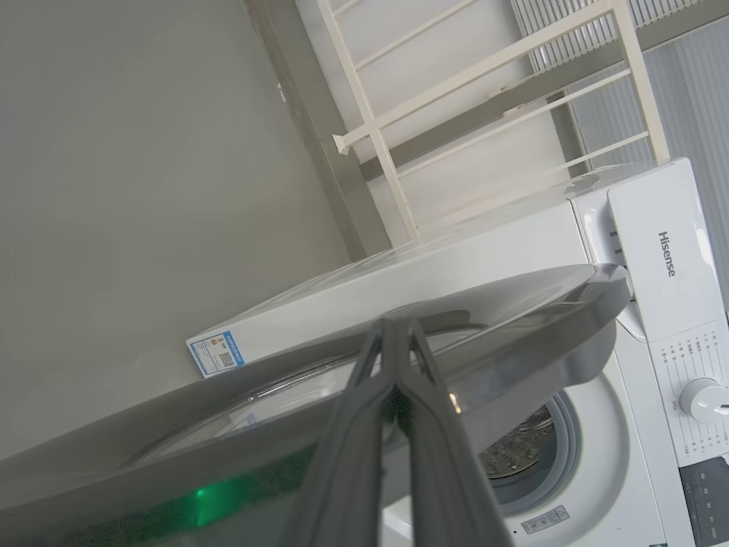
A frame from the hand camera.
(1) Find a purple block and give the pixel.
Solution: This photo doesn't show any purple block.
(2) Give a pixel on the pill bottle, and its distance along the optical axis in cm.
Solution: I can't spot any pill bottle.
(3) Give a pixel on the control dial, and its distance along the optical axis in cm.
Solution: [699, 398], 43.9 centimeters
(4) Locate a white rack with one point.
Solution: [472, 75]
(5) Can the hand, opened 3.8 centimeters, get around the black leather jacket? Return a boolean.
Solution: I don't see any black leather jacket in this image.
